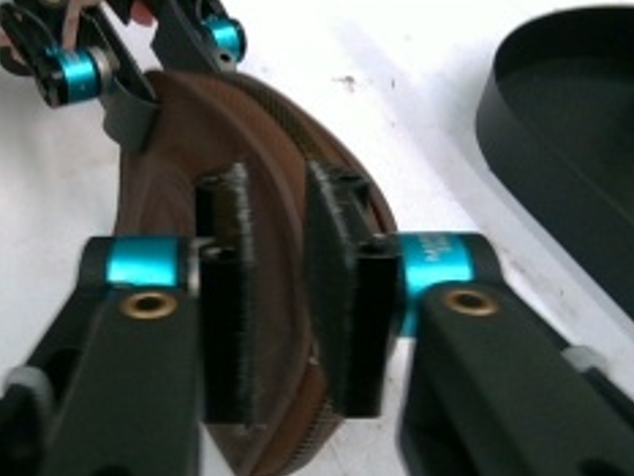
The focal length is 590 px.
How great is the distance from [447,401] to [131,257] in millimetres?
48

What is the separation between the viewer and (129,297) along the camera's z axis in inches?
2.89

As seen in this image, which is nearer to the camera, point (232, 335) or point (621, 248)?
point (232, 335)

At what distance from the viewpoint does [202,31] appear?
0.186 m

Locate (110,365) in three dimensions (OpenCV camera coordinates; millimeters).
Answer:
(-22, 14, 61)

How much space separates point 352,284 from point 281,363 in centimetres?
4.3

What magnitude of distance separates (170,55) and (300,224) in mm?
104

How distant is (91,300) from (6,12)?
131mm

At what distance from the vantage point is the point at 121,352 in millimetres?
63

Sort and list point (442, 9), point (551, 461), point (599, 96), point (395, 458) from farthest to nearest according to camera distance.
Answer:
point (442, 9)
point (599, 96)
point (395, 458)
point (551, 461)

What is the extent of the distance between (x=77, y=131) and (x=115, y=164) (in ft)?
0.105

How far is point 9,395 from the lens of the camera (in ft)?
0.189

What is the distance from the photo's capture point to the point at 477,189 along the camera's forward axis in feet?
0.856

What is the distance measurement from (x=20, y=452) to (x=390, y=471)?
13.5cm

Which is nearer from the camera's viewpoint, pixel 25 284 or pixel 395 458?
pixel 395 458

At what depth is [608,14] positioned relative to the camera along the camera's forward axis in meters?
0.318

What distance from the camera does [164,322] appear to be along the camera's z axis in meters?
0.069

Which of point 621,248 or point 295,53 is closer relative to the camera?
point 621,248

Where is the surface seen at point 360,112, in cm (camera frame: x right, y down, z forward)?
(2.0, -6.0, 29.2)

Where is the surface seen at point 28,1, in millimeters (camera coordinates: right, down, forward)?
(-86, -71, 167)

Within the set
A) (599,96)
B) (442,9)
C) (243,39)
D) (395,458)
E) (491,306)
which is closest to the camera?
(491,306)

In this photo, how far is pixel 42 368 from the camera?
6.7 centimetres

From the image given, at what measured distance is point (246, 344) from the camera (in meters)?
0.088
